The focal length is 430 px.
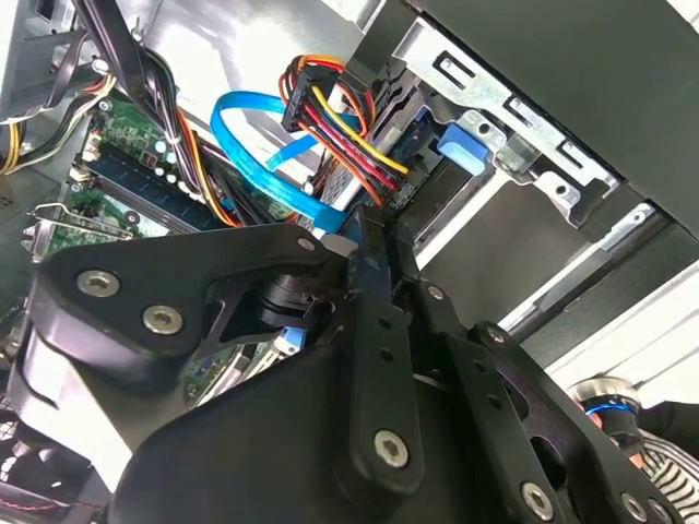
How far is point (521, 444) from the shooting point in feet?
0.258

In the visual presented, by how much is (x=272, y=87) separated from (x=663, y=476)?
797 mm

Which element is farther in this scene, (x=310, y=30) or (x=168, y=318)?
(x=310, y=30)

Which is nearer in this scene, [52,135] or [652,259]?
[652,259]

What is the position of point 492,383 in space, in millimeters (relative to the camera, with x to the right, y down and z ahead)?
(31, 27, 93)

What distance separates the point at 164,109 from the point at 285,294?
0.538 feet

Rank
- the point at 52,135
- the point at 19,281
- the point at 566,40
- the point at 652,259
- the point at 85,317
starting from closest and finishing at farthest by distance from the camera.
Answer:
the point at 85,317 < the point at 566,40 < the point at 652,259 < the point at 52,135 < the point at 19,281

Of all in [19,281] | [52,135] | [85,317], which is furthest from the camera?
[19,281]

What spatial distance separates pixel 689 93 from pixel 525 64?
0.045 metres

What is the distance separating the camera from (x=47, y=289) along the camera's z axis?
0.222 feet

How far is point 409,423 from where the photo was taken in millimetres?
71

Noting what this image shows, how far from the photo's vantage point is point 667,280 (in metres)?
0.146

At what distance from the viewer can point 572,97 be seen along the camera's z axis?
0.118 meters

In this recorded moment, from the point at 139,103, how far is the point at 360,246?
0.525ft

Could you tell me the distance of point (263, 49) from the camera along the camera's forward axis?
0.909ft

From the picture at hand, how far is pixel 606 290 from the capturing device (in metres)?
0.151

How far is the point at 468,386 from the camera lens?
0.290 feet

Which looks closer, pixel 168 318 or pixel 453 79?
pixel 168 318

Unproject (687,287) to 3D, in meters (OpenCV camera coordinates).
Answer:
(0.280, 0.024, 0.352)

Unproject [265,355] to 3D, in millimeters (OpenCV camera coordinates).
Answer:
(-72, 85, 382)

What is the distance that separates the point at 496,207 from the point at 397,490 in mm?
232

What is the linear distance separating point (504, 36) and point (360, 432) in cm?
10.3

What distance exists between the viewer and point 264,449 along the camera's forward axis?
65 millimetres
